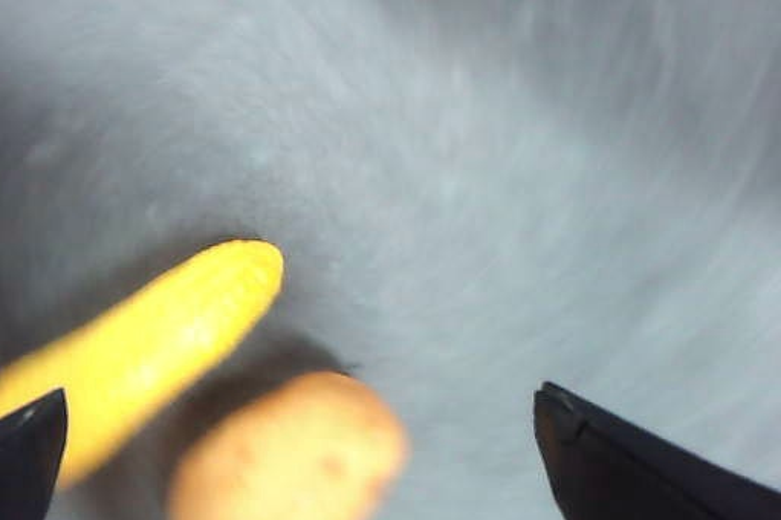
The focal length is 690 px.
[request] What side-to-side motion aligns the claw with the corn cob near column 147, row 344 (centimeters)? No need to be exact. Format: JSON Count left as positive.
[reply] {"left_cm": 6}
[request] Is the fingertip distance to the potato near column 285, row 482 shorter than 6 cm? Format: JSON
[reply] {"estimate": false}
[request] how far ahead along the gripper direction is the corn cob near column 147, row 344
(Unit: centimeters) No need to be exact. Format: JSON
[reply] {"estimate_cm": 13}
